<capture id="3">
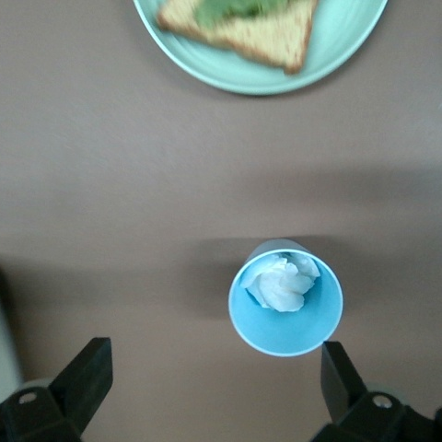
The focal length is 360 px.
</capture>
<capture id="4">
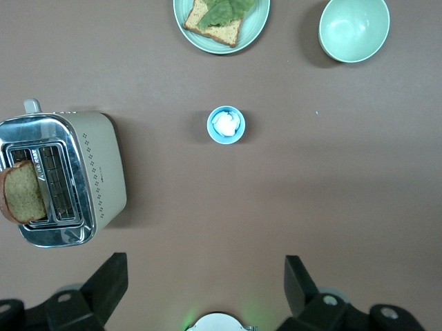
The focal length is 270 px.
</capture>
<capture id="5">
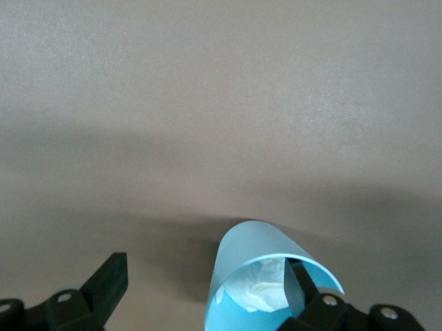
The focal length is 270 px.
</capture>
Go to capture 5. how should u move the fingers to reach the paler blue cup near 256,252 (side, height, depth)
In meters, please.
0.029 meters to the right, 0.018 meters up, 0.016 meters back.
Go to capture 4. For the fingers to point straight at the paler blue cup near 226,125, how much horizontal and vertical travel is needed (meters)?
0.016 meters to the right, 0.119 meters up.
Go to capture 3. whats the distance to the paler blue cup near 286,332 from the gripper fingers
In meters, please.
0.122 meters.
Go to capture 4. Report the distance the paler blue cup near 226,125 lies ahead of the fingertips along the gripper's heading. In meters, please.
0.433 meters.
